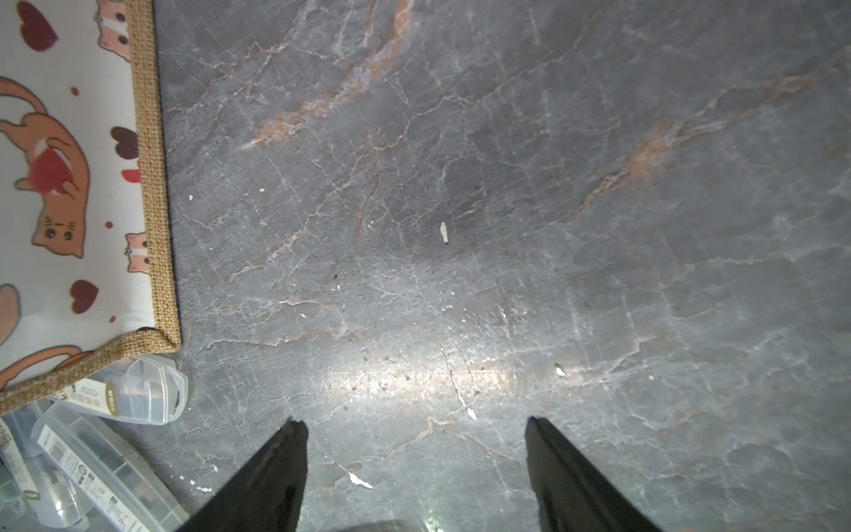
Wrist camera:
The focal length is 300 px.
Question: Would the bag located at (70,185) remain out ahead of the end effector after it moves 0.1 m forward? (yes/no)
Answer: no

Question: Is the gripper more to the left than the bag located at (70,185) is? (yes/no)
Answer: no

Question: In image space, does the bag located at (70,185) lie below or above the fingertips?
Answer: above

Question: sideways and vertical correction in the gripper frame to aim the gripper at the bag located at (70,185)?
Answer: left 0.161 m, up 0.057 m

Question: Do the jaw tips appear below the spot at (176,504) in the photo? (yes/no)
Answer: no

